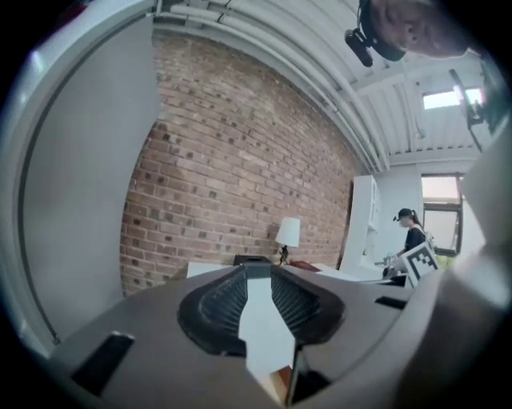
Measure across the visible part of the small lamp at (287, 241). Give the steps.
Actual size ≈ 14.2 cm
Opposite edges: (276, 241), (298, 241)
Size in pixels = 298 − 276 = 22 px
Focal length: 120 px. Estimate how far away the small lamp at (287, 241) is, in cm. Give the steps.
Depth = focal length × actual size ÷ size in pixels = 120 × 14.2 ÷ 22 = 77.5 cm
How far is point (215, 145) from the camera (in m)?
0.649
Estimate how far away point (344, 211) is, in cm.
141.4
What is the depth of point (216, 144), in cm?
65.0
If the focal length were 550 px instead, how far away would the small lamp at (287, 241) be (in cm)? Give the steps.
Depth = focal length × actual size ÷ size in pixels = 550 × 14.2 ÷ 22 = 355.0 cm
